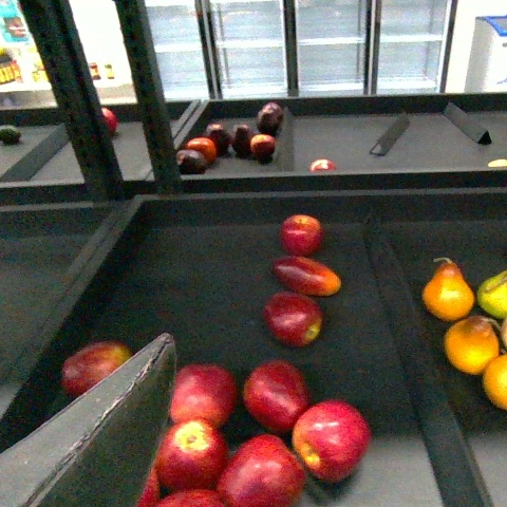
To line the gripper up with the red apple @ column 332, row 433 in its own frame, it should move 0.012 m right and 0.318 m down.
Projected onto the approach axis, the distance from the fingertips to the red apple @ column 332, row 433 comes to 0.220 m.
